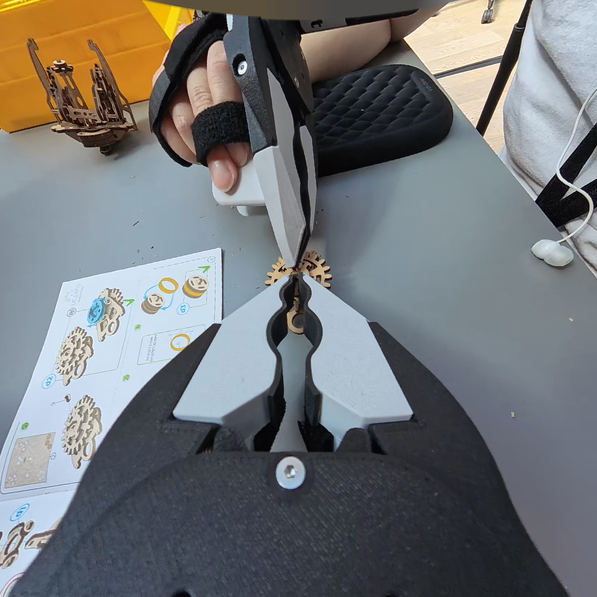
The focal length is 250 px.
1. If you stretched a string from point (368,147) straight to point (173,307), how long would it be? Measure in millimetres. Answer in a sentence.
The straight-line distance between point (368,147) and point (173,307) is 209 millimeters.
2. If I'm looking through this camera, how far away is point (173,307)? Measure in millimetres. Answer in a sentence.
The image puts point (173,307) at a depth of 191 millimeters.
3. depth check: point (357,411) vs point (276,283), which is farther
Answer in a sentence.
Between point (357,411) and point (276,283), the more distant from the lens is point (276,283).
